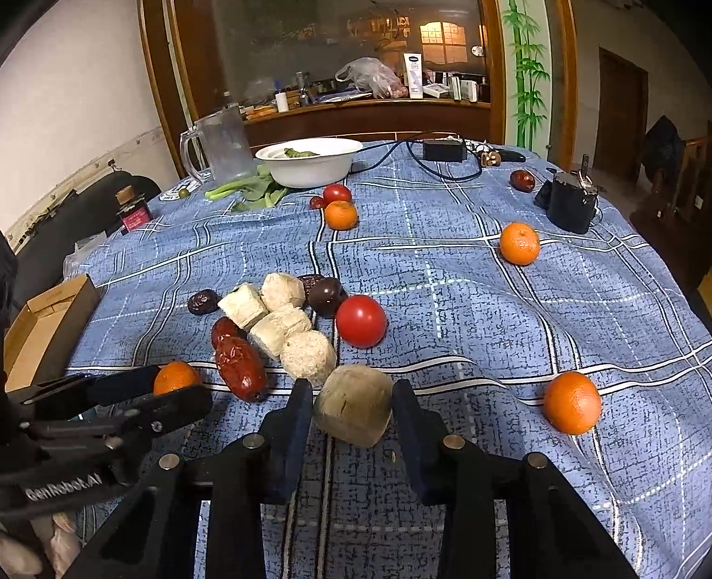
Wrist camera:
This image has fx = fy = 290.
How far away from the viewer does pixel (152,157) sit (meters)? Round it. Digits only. 1.19
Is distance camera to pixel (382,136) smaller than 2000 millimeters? yes
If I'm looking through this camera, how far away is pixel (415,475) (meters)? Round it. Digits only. 0.07
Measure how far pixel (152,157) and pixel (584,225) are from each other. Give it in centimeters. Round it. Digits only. 183
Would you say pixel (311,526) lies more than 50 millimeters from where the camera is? yes
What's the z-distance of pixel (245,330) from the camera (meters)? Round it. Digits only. 0.18
